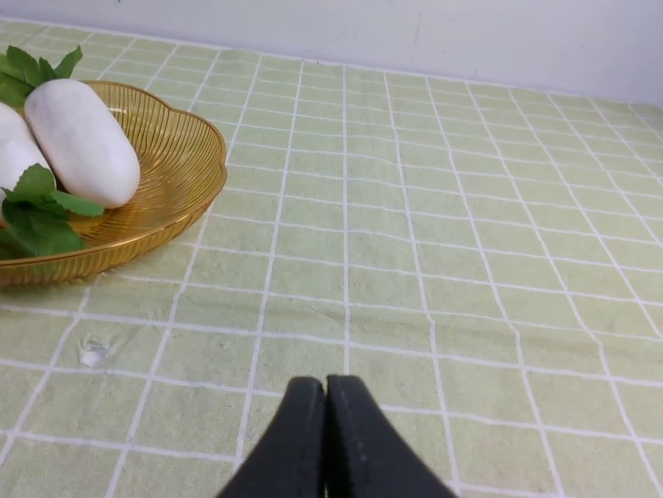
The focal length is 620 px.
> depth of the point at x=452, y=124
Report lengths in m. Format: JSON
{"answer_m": 0.641}
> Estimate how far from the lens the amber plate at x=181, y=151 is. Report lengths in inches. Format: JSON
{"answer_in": 17.8}
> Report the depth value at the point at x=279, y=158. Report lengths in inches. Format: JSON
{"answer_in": 20.4}
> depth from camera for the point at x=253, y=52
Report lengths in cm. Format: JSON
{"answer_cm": 73.6}
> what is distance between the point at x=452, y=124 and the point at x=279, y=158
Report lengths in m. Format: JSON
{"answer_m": 0.211}
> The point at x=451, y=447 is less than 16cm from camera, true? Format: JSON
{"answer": false}
